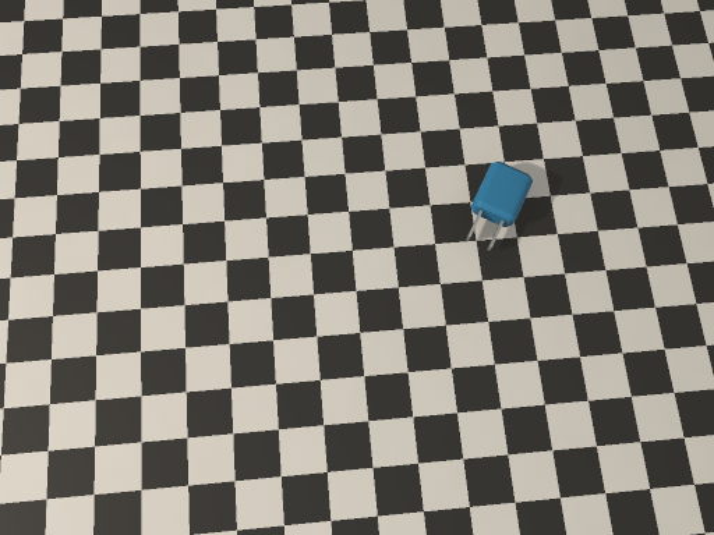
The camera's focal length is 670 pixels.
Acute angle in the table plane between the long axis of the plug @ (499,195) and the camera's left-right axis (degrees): 64
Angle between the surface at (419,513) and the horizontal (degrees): 0
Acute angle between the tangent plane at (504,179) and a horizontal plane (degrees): 0
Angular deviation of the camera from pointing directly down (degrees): 16
